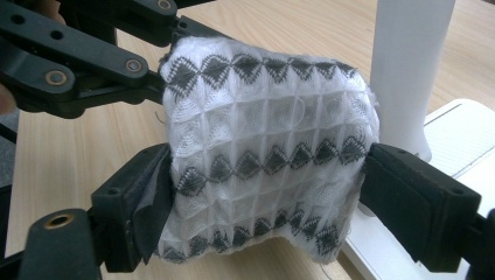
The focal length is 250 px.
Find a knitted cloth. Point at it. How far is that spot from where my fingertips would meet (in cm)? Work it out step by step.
Where the fingertips would meet: at (267, 154), depth ≈ 11.2 cm
Knitted cloth: at (272, 119), depth ≈ 8.5 cm
Ahead = object depth - fingertip depth = 8.5 - 11.2 = -2.7 cm
Right of the fingertips ≈ 0.0 cm
Down from the fingertips ≈ -1.3 cm
Straight-line distance = sqrt(ahead^2 + right^2 + down^2) = sqrt((-2.7)^2 + 0.0^2 + (-1.3)^2) = 3.0 cm
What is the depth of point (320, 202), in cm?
9.3
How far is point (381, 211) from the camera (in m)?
0.081
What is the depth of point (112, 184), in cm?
6.3
